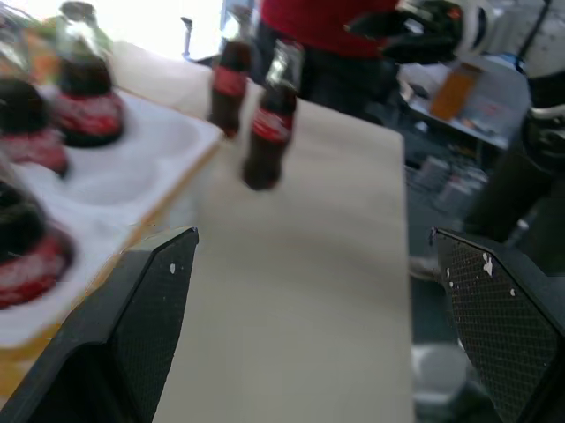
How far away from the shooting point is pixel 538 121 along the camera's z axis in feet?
1.247

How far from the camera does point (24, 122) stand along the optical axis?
23.2 cm

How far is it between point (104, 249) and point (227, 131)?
330 millimetres

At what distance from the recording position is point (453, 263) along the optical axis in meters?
0.090

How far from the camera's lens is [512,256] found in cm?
7.4

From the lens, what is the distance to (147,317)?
0.068 meters

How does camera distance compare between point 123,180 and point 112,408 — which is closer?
point 112,408

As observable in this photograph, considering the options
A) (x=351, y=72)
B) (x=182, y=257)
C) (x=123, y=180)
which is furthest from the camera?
(x=351, y=72)

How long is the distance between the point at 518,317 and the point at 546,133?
409mm

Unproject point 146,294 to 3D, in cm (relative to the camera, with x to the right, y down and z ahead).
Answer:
(-2.6, 1.6, 6.8)

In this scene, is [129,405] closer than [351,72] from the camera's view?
Yes

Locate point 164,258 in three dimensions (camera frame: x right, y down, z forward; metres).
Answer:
(-0.026, 0.010, 0.078)

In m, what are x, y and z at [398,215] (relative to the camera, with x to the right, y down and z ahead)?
(0.160, 0.003, 0.481)

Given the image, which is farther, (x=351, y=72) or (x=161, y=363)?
(x=351, y=72)

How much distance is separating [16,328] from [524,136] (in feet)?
1.635

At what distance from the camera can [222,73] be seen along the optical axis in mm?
457

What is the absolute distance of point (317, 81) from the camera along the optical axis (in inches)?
33.76

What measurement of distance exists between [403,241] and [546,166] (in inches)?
6.96

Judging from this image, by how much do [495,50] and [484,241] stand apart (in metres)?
0.396

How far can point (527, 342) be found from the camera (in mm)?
64

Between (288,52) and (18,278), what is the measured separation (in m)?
0.306

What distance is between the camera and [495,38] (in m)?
0.368

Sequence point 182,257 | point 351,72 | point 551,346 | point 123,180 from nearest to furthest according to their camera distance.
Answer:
point 551,346 → point 182,257 → point 123,180 → point 351,72
